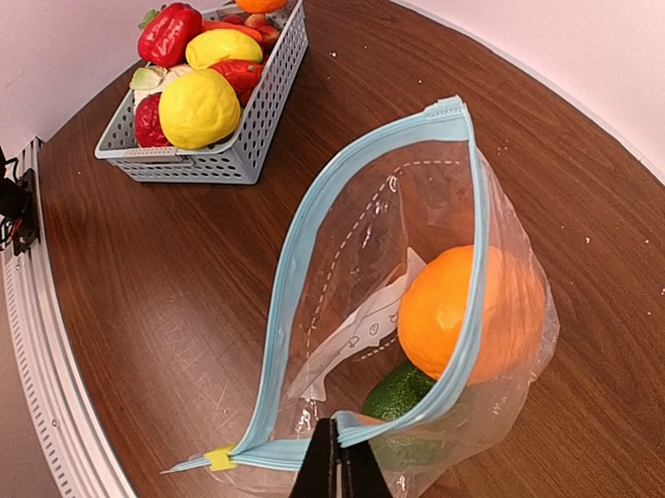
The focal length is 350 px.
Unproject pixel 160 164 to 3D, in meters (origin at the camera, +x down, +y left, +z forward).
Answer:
(-0.093, 0.200, 0.358)

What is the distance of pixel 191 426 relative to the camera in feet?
0.959

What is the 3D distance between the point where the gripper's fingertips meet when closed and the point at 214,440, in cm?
26.0

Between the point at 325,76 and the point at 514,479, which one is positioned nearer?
the point at 514,479

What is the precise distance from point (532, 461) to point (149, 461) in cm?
37.0

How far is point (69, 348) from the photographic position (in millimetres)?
346

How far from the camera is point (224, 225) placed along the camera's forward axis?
1.226 feet

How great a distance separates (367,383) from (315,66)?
413 mm

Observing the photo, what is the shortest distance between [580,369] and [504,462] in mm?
109

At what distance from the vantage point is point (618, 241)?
29.5 centimetres

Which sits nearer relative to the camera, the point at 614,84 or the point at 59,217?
the point at 614,84

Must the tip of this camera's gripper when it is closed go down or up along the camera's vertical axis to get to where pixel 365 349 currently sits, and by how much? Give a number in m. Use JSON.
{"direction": "down", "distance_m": 0.034}

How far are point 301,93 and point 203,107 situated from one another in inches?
7.90

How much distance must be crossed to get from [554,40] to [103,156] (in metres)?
0.583

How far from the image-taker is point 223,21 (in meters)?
0.436

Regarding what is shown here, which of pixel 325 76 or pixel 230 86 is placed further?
pixel 325 76

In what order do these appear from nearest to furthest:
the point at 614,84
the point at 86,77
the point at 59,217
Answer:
the point at 614,84 → the point at 59,217 → the point at 86,77

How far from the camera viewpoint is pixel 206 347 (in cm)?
32.3

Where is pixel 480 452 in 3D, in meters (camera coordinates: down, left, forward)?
(0.175, -0.121, 0.247)

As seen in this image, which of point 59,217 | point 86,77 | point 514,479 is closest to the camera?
point 514,479

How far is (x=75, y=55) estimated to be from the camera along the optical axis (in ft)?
1.621

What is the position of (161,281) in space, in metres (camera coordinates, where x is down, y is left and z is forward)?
(0.039, 0.196, 0.360)

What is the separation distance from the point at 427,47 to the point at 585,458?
0.536 metres

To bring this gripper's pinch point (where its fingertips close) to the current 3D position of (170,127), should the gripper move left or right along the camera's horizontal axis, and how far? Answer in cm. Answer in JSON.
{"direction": "left", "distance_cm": 14.7}

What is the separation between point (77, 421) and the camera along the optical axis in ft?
1.004

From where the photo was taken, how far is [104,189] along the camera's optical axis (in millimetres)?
437

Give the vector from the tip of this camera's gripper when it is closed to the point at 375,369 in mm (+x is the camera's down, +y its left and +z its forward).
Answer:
(52, -31, 198)
